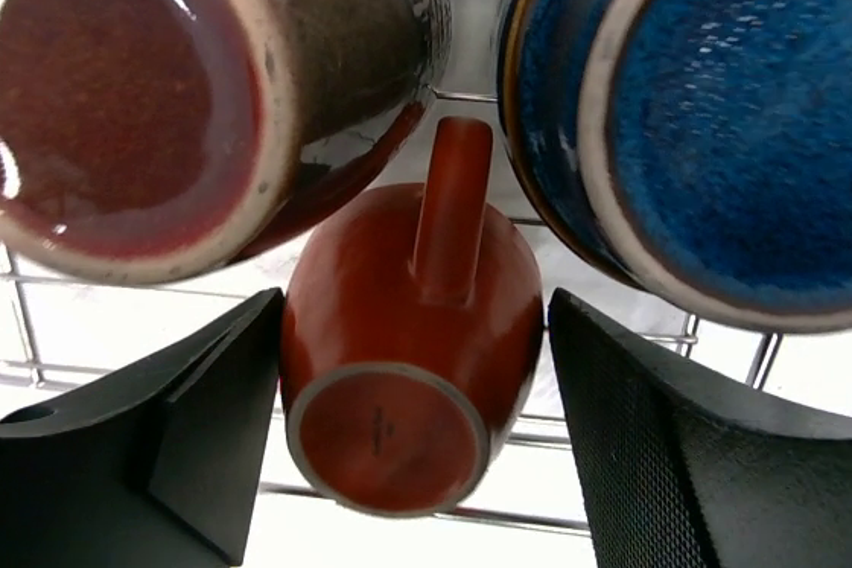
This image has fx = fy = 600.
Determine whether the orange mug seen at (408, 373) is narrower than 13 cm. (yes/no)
Yes
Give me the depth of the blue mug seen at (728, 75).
57 mm
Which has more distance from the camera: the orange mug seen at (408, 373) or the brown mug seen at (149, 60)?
The orange mug
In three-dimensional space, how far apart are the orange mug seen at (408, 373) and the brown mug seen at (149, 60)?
68 mm
